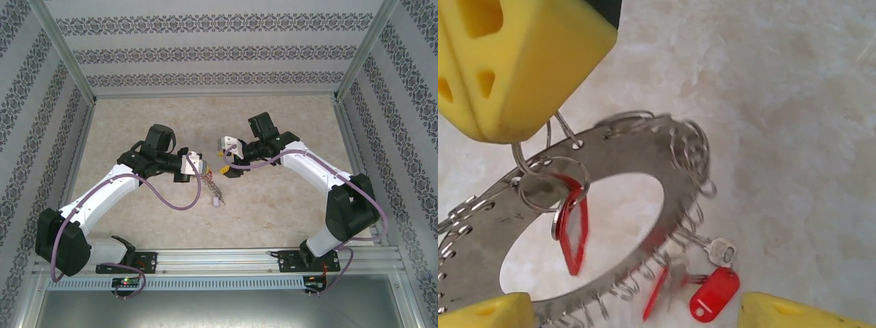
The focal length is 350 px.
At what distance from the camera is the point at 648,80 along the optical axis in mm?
387

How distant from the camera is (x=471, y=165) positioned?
305 mm

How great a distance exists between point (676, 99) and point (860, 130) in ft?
0.644

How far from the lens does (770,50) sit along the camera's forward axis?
438 mm

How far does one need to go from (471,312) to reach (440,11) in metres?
0.064

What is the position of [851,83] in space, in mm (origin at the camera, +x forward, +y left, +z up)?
(422, -223, 92)

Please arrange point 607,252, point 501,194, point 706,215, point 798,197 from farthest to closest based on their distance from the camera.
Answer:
point 798,197 → point 706,215 → point 607,252 → point 501,194

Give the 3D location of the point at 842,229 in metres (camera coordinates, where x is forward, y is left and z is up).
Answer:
(0.317, -0.163, -0.058)

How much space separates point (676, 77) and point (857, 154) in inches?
7.94

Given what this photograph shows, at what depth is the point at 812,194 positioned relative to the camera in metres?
0.333

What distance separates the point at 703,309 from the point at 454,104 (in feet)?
0.771

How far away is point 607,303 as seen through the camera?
258mm

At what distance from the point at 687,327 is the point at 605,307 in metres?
0.062

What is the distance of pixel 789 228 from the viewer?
1.019 ft

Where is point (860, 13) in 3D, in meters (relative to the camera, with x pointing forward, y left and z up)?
(0.503, -0.276, 0.204)

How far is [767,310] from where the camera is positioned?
0.078 metres

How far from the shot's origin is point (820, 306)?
277 millimetres

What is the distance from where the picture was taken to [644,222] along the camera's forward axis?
297mm

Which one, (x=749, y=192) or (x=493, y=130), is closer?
(x=493, y=130)

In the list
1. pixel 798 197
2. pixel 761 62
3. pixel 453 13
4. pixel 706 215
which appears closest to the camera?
pixel 453 13

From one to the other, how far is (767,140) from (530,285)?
0.257 m

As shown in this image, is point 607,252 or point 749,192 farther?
point 749,192

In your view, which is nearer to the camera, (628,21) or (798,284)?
(798,284)
